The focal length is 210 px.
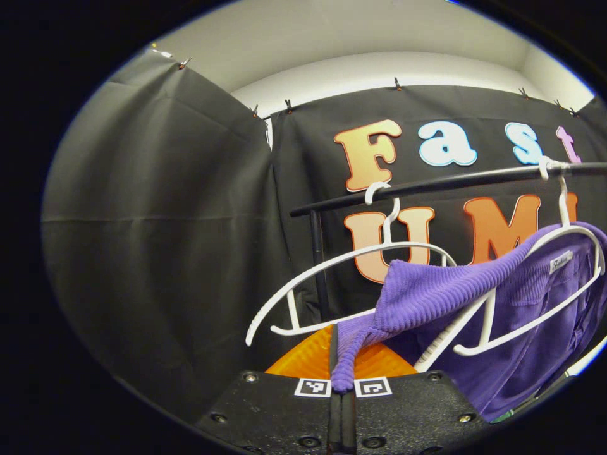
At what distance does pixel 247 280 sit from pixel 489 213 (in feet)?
2.964

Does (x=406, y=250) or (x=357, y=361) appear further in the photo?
(x=406, y=250)

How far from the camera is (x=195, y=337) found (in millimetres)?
390

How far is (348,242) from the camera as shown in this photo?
799 millimetres

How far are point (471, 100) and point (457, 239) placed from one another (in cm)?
75.9

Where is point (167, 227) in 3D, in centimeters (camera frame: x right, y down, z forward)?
(-33.8, -0.1, 41.6)

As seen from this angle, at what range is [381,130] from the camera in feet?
2.345

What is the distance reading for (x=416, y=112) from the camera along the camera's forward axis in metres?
0.637

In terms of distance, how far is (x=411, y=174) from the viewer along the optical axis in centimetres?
65.6

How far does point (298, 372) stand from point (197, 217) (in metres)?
0.546

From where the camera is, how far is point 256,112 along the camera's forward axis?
0.898 meters

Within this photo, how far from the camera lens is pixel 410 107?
651mm

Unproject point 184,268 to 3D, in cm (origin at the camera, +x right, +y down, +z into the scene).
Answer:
(-30.7, 11.3, 44.1)

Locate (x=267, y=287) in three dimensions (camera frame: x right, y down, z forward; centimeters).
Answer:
(-14.7, 26.0, 74.1)

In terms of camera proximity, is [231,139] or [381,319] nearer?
[381,319]

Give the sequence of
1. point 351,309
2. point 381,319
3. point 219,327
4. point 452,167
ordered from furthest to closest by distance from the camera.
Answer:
point 351,309 > point 452,167 > point 219,327 > point 381,319

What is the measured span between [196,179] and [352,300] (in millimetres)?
781

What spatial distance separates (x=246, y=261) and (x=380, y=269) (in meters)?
0.483

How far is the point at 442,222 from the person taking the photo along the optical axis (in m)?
0.590

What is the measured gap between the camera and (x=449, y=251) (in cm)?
57.4

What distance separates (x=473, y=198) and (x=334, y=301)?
75.2cm

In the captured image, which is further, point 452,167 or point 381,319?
point 452,167

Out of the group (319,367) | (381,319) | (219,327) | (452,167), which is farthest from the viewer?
(452,167)
